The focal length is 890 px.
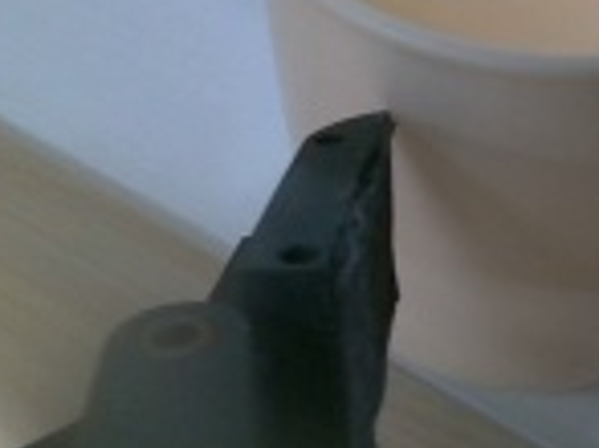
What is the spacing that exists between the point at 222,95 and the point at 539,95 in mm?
137

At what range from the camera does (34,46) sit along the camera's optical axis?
0.23 m

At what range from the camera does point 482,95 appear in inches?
3.50

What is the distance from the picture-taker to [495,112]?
9.0cm

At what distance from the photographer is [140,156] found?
0.21 metres

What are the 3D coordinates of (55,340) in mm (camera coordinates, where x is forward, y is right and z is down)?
(204, -50, 24)

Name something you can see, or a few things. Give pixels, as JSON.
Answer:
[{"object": "cup", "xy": [556, 10]}]

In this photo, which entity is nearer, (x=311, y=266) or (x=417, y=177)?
(x=311, y=266)

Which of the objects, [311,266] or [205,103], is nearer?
[311,266]

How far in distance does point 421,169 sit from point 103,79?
0.13m

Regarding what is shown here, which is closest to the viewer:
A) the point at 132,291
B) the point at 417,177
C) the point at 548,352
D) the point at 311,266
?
the point at 311,266

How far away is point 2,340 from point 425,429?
9.2 cm

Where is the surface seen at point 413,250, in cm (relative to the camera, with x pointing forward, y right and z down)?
(13.2, 1.7, 0.4)

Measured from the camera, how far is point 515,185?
0.327 ft

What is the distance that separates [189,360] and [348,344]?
0.01 meters

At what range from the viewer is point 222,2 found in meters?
0.23

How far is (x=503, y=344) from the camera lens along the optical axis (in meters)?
0.14

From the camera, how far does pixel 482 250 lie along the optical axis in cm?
11.8
